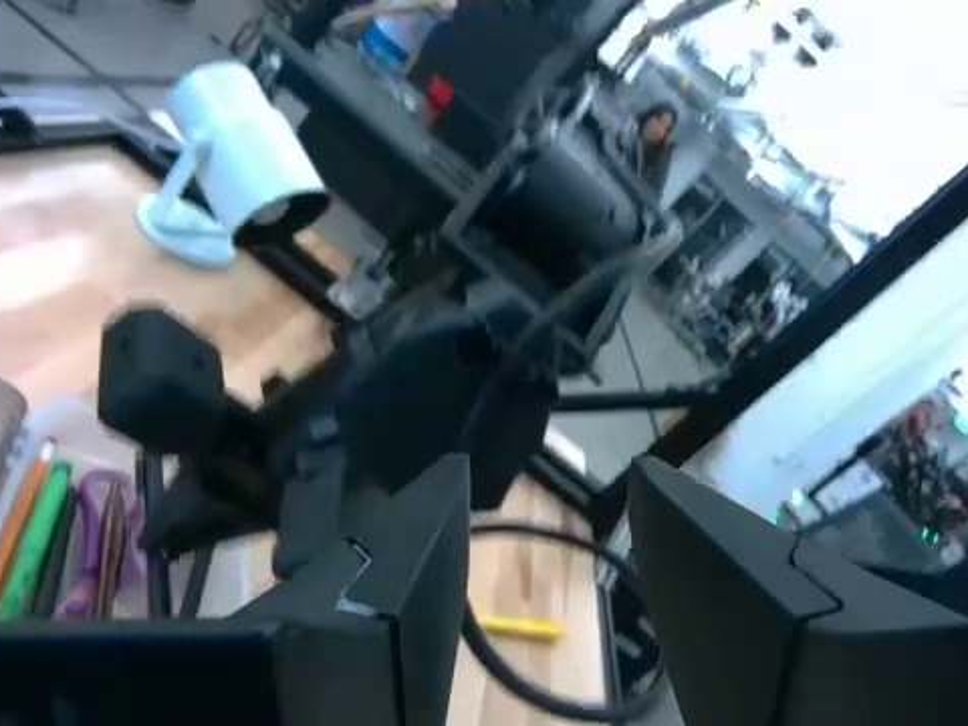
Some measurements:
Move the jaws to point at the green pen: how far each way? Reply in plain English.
The move is 24.2 cm left and 13.5 cm down.
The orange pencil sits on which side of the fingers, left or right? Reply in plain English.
Hmm, left.
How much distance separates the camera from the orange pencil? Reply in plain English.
31.7 cm or so.
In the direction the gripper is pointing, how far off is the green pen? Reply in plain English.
It's 18.6 cm.
